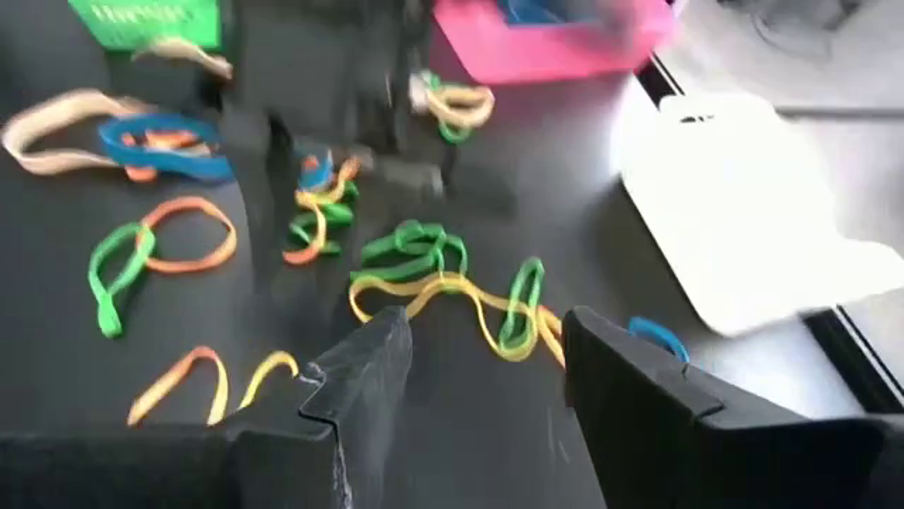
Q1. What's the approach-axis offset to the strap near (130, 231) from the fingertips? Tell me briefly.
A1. 19.1 centimeters from the fingertips.

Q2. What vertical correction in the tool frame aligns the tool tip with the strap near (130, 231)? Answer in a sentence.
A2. In the tool frame, the vertical correction needed to align with the strap near (130, 231) is 3.8 centimeters down.

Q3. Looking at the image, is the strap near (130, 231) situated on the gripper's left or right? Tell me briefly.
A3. Should be left.

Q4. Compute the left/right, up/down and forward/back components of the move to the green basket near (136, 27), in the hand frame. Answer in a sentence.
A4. 26.8 centimeters to the left, 9.6 centimeters up and 31.7 centimeters forward to get there.

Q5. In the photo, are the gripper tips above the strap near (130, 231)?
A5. No.

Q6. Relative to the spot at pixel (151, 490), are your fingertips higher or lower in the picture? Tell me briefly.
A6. The fingertips are higher in the picture.

